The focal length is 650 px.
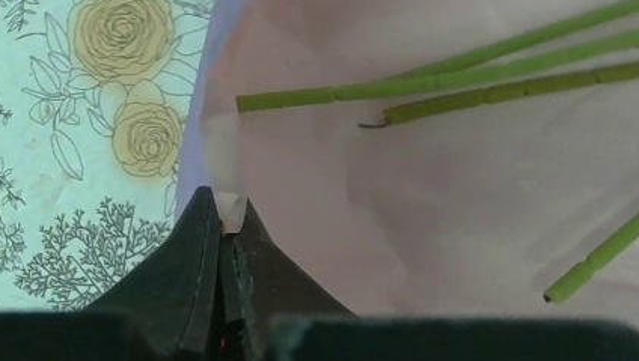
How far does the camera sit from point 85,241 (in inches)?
8.70

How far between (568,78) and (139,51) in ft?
0.47

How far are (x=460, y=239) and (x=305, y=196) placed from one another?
51 mm

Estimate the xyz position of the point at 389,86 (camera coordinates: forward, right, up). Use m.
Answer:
(0.221, 0.022, 0.032)

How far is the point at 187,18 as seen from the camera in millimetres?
225

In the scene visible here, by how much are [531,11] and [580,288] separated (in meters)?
0.09

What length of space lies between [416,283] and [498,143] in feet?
0.17

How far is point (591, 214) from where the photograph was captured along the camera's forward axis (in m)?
0.22

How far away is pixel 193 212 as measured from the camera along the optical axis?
125 mm

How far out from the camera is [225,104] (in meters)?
0.22

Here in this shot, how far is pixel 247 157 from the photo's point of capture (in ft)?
0.72

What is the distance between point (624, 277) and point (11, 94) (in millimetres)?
214

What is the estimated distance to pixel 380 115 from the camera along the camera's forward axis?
8.68 inches

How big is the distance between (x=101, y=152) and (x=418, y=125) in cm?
10.9

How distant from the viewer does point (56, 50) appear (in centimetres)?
22.6

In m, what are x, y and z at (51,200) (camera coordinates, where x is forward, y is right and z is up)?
(0.222, -0.095, -0.008)

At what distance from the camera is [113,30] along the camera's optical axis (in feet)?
0.74

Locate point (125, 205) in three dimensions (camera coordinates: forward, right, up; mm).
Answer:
(221, -68, -9)
